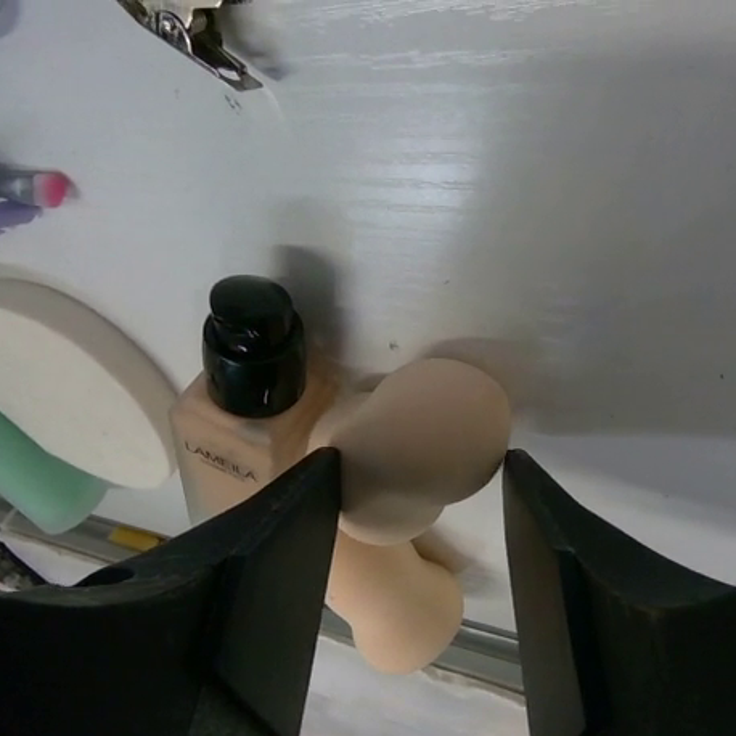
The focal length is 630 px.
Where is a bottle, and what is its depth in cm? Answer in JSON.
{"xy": [246, 408], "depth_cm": 14.7}
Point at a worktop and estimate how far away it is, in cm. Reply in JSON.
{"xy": [688, 240], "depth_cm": 10.7}
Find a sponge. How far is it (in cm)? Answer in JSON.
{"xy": [413, 441], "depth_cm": 12.8}
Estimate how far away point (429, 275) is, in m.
0.13
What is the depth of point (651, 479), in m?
0.15
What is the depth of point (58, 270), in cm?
18.2
